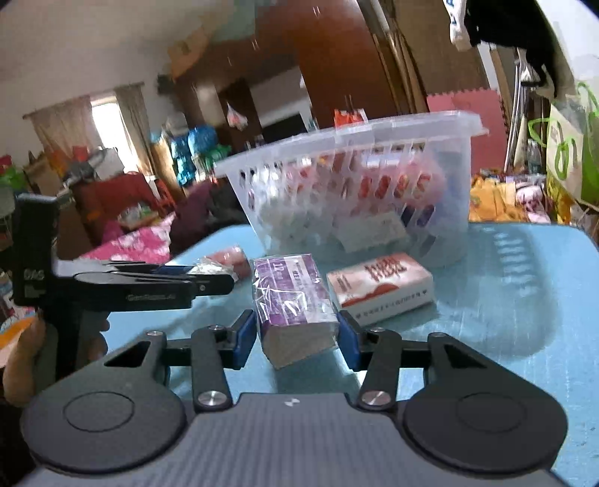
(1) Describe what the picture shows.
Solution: A gripper reaches around a purple and white pack on a blue table, with a red and white box and a white basket behind it in a cluttered room.
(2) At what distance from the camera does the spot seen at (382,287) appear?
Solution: 18.3 cm
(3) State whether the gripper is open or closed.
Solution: The gripper is partly open, with its blue-tipped jaws on either side of a purple and white pack.
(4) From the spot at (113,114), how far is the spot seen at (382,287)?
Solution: 407.4 cm
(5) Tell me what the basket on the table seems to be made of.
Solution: It seems to be made of translucent white plastic.
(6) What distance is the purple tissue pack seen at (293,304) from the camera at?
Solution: 12.8 cm
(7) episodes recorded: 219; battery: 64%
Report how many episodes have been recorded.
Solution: 219 episodes have been recorded.
